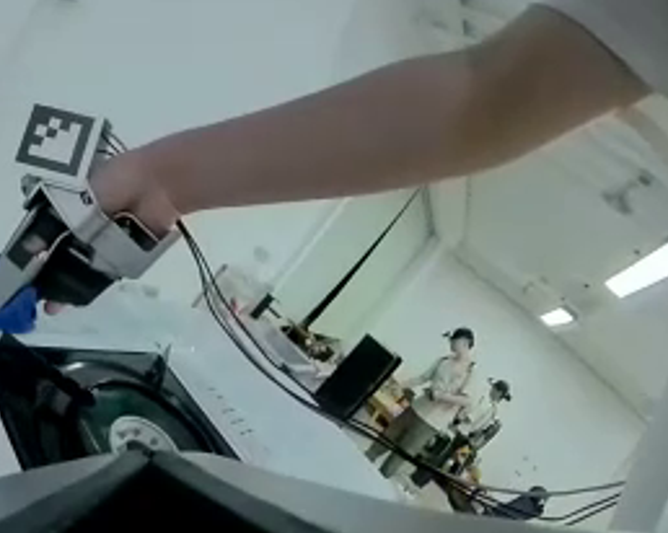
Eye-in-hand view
The camera is separated from the spot at pixel 356,228 by 3.46m.
Relative to the camera, the spot at pixel 412,350 sits at a depth of 5.38m.
In the depth comparison of the spot at pixel 288,265 and the spot at pixel 314,301, the closer one is the spot at pixel 288,265.
The range from the camera to the spot at pixel 141,335 is 0.57m.
The spot at pixel 490,306 is at a depth of 5.41m.
The scene depth at the spot at pixel 306,278 is 3.29m.
Measured point to point, the spot at pixel 314,301 and the spot at pixel 306,278 are 0.58m apart.
